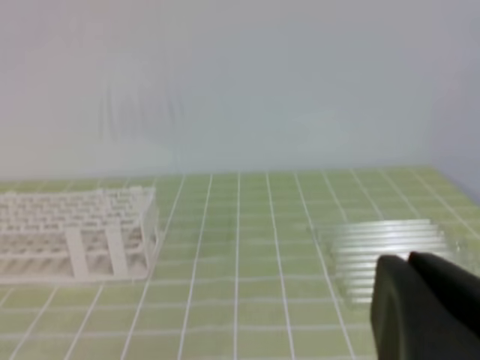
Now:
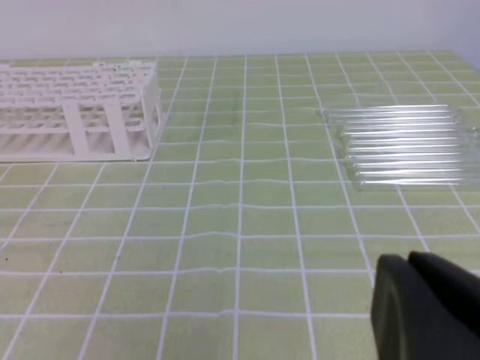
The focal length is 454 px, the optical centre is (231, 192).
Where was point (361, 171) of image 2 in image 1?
[352, 289]
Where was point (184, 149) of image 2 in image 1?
[180, 268]
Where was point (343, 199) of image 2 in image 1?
[336, 318]
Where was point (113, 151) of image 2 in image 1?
[112, 273]
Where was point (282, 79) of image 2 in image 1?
[273, 196]
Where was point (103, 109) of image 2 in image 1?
[103, 234]
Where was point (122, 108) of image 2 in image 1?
[122, 231]
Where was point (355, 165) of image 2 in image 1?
[346, 282]
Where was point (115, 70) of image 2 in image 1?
[116, 195]
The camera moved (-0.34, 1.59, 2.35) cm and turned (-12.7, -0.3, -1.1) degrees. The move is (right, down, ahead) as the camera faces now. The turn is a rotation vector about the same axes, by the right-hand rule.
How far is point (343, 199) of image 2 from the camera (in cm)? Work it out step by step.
Match in image 1: (336, 318)
Lens distortion: small
Corrected for the turn = (336, 318) rotated by (12.7, 0.3, 1.1) degrees = (333, 216)
Parallax in y = 216 - 199 = 17 px
Pixels from centre = 216 - 192 = 24 px
Depth = (focal length * move down - pixels from centre * move ahead) / parallax = (454 * 1.59 - 24 * 2.35) / 17 = (721.86 - 56.4) / 17 = 665.46 / 17 = 39.1 cm
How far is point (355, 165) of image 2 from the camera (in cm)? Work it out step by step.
Match in image 1: (346, 282)
Lens distortion: small
Corrected for the turn = (346, 282) rotated by (12.7, 0.3, 1.1) degrees = (346, 182)
Parallax in y = 182 - 165 = 17 px
Pixels from centre = 182 - 192 = -10 px
Depth = (focal length * move down - pixels from centre * move ahead) / parallax = (454 * 1.59 - (-10) * 2.35) / 17 = (721.86 - (-23.5)) / 17 = 745.36 / 17 = 43.8 cm
